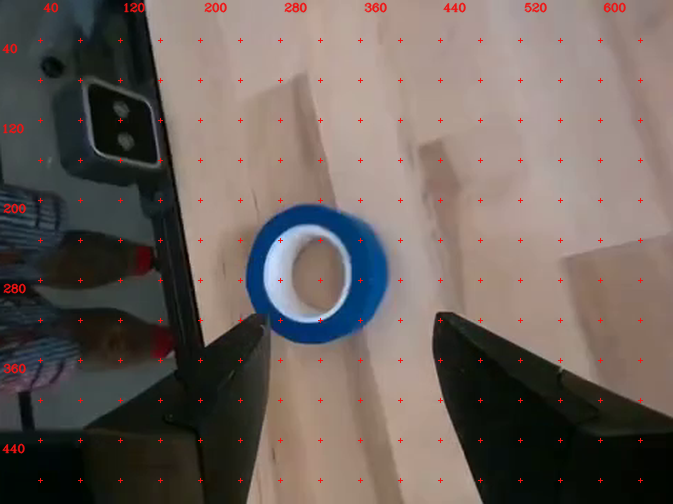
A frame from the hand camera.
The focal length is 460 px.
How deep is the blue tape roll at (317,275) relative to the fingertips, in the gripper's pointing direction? 115 mm
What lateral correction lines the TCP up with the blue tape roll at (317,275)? 10 mm left
